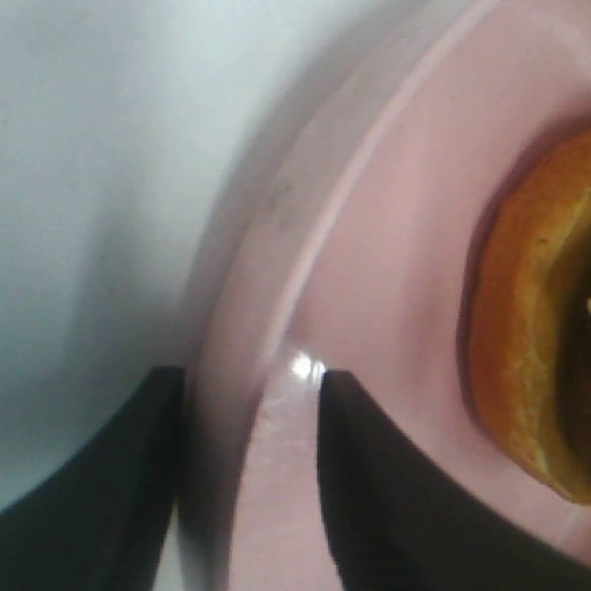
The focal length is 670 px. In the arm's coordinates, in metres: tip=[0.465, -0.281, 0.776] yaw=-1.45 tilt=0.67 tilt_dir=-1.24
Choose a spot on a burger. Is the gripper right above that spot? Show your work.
Burger: pixel (583, 323)
Going straight down, the gripper lands at: (222, 392)
Offset right in the image ~ 0.080 m
Offset up in the image ~ 0.005 m
Image right, in the arm's axes = (cos(yaw), sin(yaw)) = (cos(-1.45), sin(-1.45)) = (0.121, -0.993)
Image up, in the arm's axes = (-sin(yaw), cos(yaw)) = (0.993, 0.121)
Move = offset right * image right + offset up * image up = 0.080 * (0.121, -0.993) + 0.005 * (0.993, 0.121) = (0.015, -0.079) m
Target = tip + move = (0.465, -0.281) + (0.015, -0.079) = (0.480, -0.360) m
Distance to move = sqrt(0.015**2 + (-0.079)**2) = 0.080 m
Lined up (within 0.02 m)? 0.080 >= 0.02, so no
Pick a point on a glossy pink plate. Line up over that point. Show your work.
Glossy pink plate: pixel (367, 279)
Going straight down, the gripper lands at: (222, 392)
Offset right in the image ~ 0.038 m
Offset up in the image ~ 0.017 m
Image right, in the arm's axes = (cos(yaw), sin(yaw)) = (cos(-1.45), sin(-1.45)) = (0.121, -0.993)
Image up, in the arm's axes = (-sin(yaw), cos(yaw)) = (0.993, 0.121)
Move = offset right * image right + offset up * image up = 0.038 * (0.121, -0.993) + 0.017 * (0.993, 0.121) = (0.021, -0.036) m
Target = tip + move = (0.465, -0.281) + (0.021, -0.036) = (0.486, -0.317) m
Distance to move = sqrt(0.021**2 + (-0.036)**2) = 0.042 m
Already lined up (within 0.02 m)? 0.042 >= 0.02, so no
